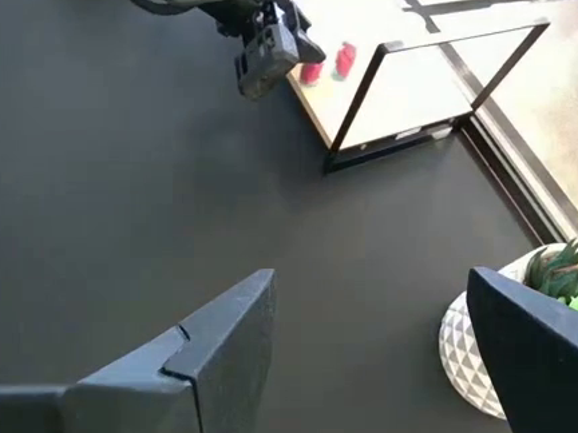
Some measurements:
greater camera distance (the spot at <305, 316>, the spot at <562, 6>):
the spot at <562, 6>
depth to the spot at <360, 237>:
0.450 meters
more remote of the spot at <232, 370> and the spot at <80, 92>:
the spot at <80, 92>
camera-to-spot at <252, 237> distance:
0.429 meters
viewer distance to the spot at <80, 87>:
0.476 meters
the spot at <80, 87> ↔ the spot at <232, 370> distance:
0.478 meters
